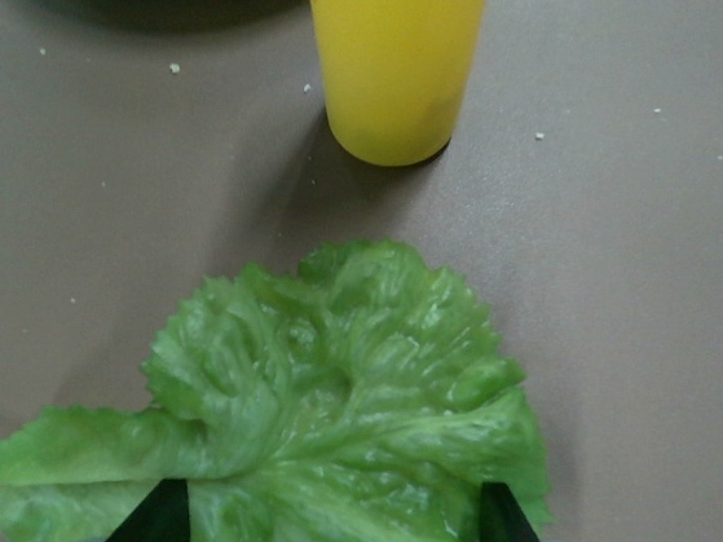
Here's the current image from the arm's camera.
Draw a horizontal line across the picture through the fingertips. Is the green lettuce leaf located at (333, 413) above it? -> yes
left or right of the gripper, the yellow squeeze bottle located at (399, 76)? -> right
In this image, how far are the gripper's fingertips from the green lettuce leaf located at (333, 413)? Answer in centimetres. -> 4.0 centimetres
